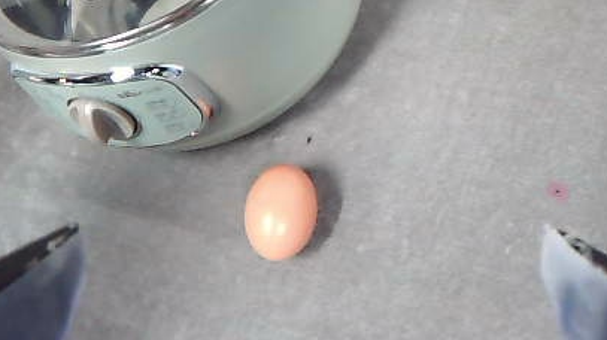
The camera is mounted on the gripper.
Advance the TCP 19 inches along its approach direction: would it remain short of the egg?
Options: Yes | No
-> No
How far sideways must you move the gripper to be aligned with the egg?
Options: right by 1 inch | left by 1 inch
-> left by 1 inch
